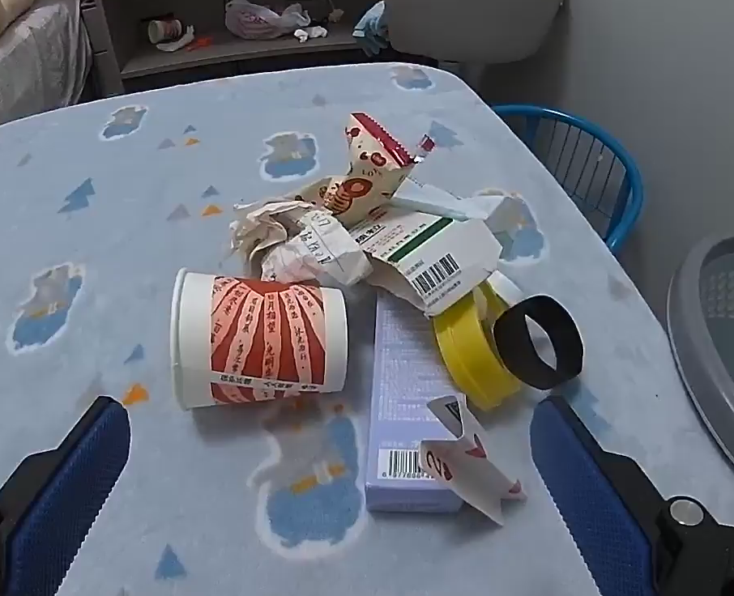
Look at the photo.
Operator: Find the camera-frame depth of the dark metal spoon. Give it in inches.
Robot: Not in the image.
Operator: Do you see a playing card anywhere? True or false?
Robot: True.
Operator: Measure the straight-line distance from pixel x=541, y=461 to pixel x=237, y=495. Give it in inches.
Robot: Approximately 6.2 inches.
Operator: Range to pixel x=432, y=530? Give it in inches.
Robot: Approximately 8.2 inches.
